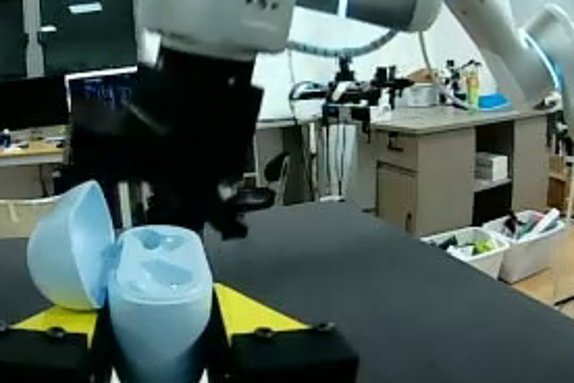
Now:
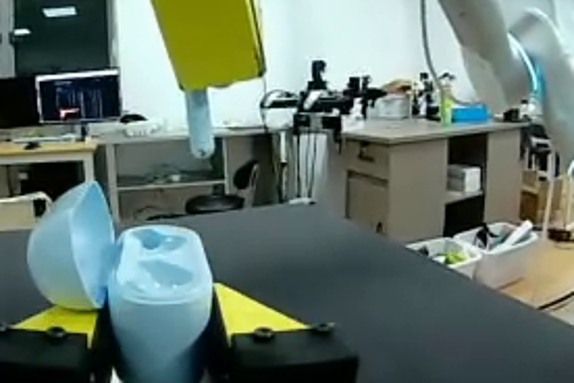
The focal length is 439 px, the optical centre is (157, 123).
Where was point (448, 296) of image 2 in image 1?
[461, 293]
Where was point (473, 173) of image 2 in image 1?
[500, 161]
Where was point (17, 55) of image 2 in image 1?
[46, 53]
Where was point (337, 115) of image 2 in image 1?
[365, 106]
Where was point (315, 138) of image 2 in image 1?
[344, 129]
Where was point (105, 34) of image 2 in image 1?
[132, 30]
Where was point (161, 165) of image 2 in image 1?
hidden
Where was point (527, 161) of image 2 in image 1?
[554, 147]
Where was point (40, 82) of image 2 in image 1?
[69, 80]
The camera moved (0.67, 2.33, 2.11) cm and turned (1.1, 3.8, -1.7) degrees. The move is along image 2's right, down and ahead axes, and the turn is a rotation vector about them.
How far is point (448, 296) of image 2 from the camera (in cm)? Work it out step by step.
Same point in image 1: (461, 293)
Lens distortion: too large to triangulate
Estimated depth ~ 33.9 cm
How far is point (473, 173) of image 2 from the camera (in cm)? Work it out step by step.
Same point in image 1: (500, 161)
Lens distortion: too large to triangulate
Estimated depth ~ 178.4 cm
